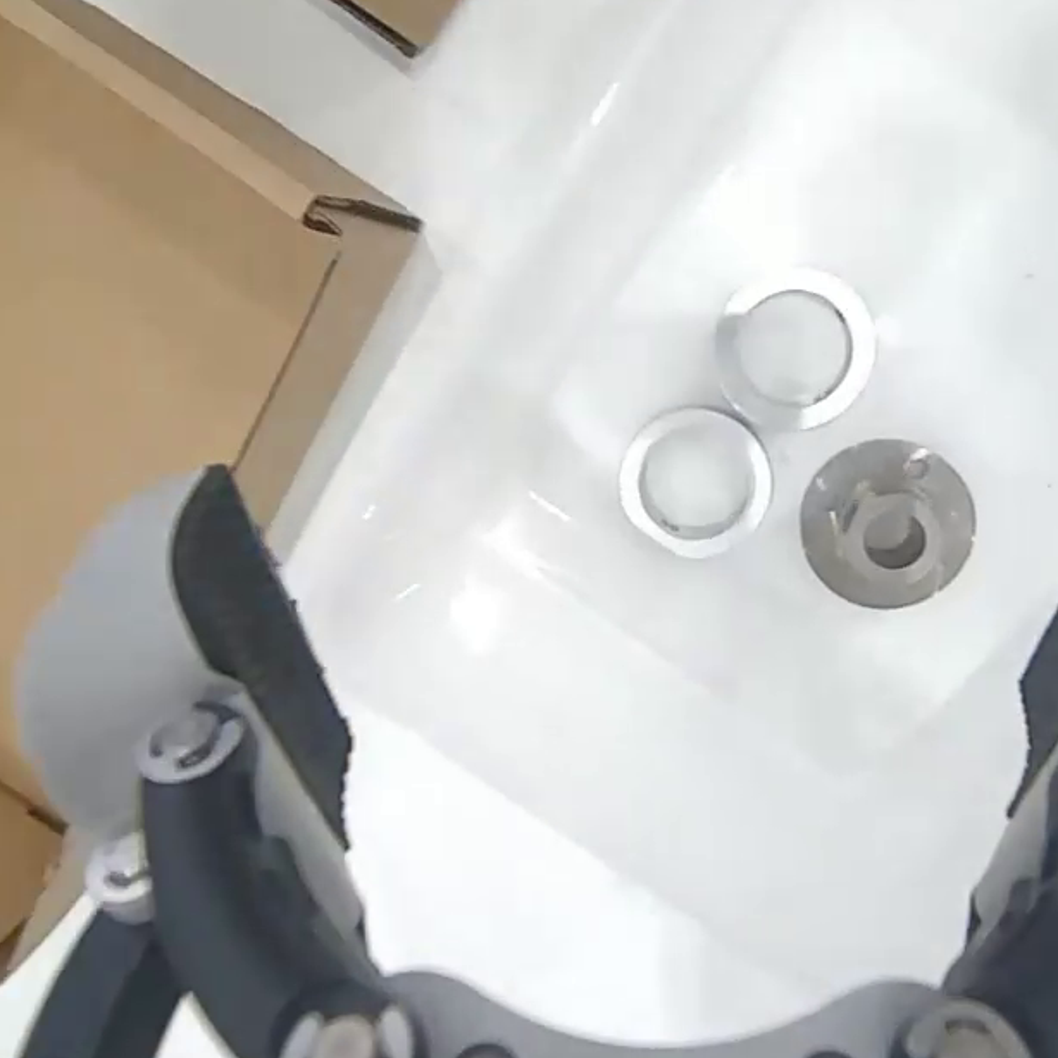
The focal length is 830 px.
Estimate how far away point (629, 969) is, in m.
0.323
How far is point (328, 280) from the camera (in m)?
0.210
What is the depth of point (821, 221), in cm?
25.5
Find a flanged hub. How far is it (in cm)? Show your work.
Position in the image: (886, 526)
Edge pixels: (800, 524), (974, 524)
Span in pixels = 974 - 800 = 174 px
Physical span ≈ 5.5 cm
Distance from the camera = focal length × physical span / span in pixels = 830 × 5.5 / 174 = 26.2 cm
